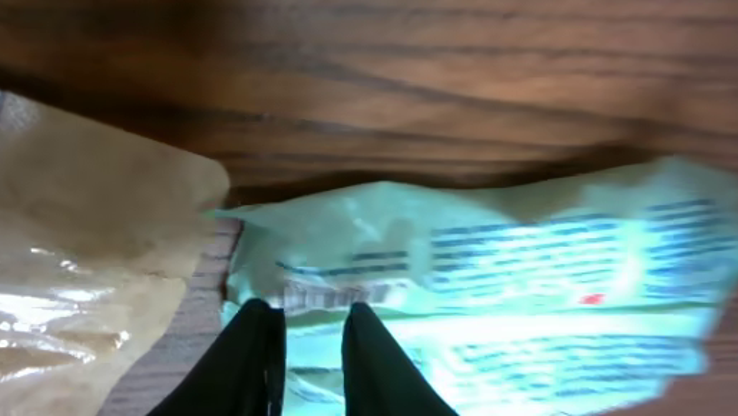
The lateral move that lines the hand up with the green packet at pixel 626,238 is 0.07 meters to the right.
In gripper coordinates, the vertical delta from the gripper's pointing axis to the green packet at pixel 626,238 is 0.01 meters up.
